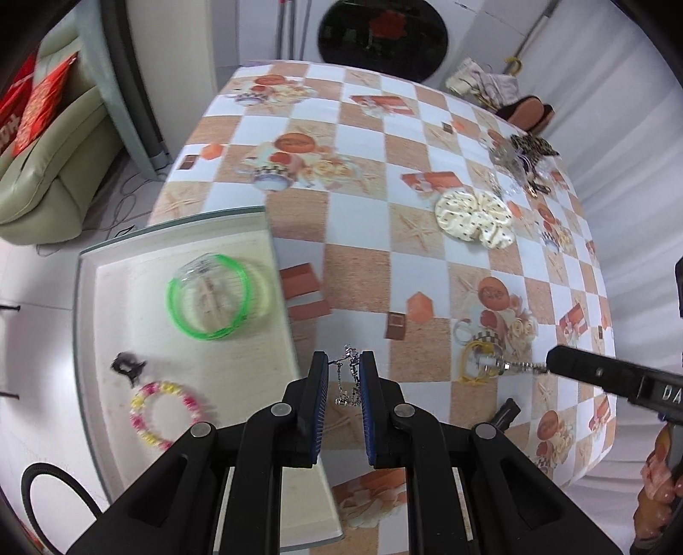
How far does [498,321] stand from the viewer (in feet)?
0.88

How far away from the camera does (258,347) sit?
0.21 meters

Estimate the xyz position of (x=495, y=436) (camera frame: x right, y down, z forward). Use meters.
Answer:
(0.046, 0.044, 0.061)

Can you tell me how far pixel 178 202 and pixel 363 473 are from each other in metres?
0.33

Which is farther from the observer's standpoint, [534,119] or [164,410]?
[534,119]

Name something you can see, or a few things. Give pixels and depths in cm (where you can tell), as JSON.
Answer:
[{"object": "green bangle", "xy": [209, 297]}, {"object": "pink-yellow bead bracelet", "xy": [164, 410]}, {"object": "cream dotted scrunchie", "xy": [474, 218], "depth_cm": 26.4}, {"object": "grey tray", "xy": [272, 273]}, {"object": "small black clip", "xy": [128, 366], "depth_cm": 16.7}, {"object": "silver chain earring", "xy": [347, 380]}]

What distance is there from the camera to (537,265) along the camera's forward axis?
31.2 centimetres

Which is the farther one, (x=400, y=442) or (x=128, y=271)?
(x=128, y=271)

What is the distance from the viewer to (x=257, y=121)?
0.29 meters

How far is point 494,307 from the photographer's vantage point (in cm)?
27.3

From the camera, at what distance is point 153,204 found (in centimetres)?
79.8

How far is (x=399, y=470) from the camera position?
20.2cm

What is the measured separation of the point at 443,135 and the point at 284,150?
0.26 metres

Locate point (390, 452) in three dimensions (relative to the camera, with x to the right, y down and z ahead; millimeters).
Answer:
(13, 47, 66)

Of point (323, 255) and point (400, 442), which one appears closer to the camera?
point (400, 442)

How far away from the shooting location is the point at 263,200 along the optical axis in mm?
256

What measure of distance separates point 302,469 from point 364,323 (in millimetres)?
144

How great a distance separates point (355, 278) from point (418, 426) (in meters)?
0.19
